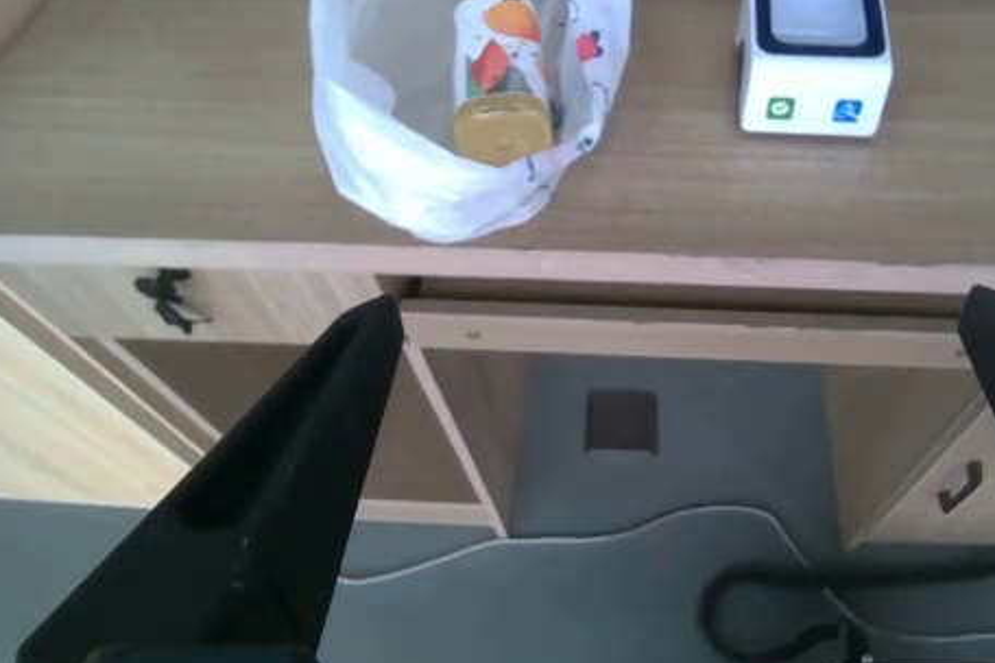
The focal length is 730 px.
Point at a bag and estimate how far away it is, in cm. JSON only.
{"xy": [385, 138], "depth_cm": 38.7}
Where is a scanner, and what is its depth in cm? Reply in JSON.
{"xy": [812, 49], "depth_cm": 47.3}
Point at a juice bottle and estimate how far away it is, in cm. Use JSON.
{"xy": [502, 73], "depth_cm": 45.3}
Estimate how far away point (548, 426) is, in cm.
118.3
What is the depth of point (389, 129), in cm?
38.4
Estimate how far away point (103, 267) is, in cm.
51.2
